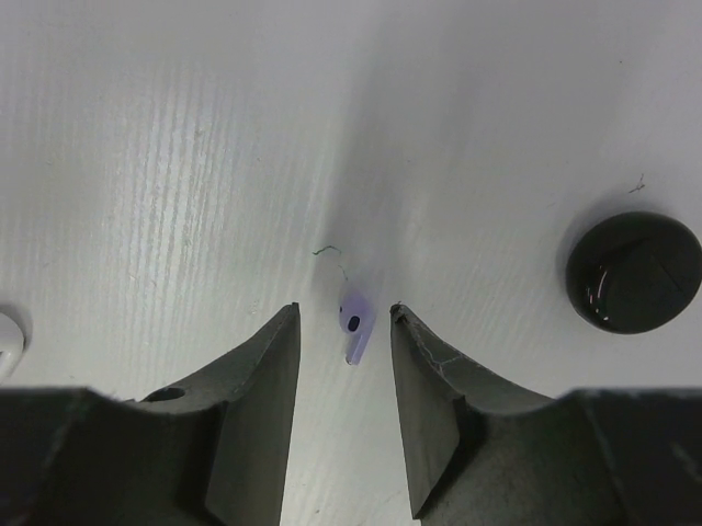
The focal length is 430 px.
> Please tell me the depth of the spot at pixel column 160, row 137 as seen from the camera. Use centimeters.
14.8 centimeters.
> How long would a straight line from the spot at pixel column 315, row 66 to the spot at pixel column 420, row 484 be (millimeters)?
I get 128 millimeters.
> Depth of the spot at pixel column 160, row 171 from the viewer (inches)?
6.0 inches or so.
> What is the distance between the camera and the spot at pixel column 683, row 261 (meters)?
I'd estimate 0.156 meters.
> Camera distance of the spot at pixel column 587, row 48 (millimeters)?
Maybe 147 millimeters.
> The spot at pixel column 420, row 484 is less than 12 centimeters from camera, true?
Yep
